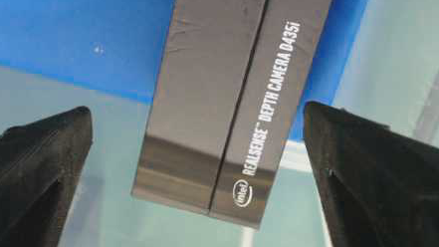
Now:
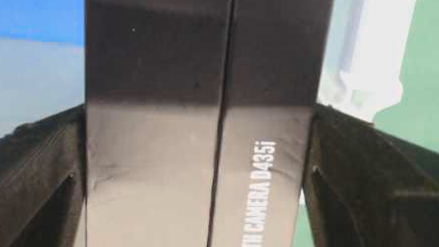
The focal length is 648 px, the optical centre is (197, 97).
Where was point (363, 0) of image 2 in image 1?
out of view
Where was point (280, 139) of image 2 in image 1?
moved
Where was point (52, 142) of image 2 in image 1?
on the gripper
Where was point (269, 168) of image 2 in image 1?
moved
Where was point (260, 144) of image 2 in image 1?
moved
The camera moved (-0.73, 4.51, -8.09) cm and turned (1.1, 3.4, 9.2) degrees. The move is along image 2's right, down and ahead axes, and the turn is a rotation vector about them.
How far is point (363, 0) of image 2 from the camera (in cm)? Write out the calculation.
Match in image 1: out of view, so can't triangulate
Depth ≈ 27.3 cm
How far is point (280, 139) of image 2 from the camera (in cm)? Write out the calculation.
Match in image 1: it moved, so can't triangulate
Depth ≈ 14.3 cm
